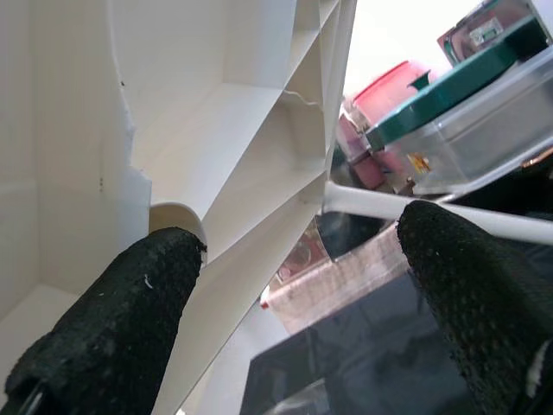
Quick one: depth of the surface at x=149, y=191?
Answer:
That's 8.8 cm.
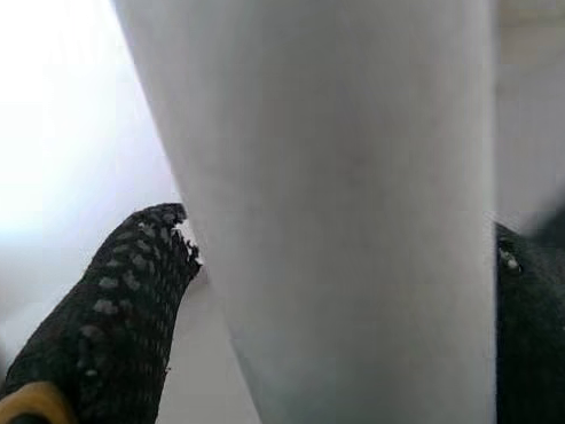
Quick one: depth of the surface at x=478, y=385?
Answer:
That's 6.5 cm.
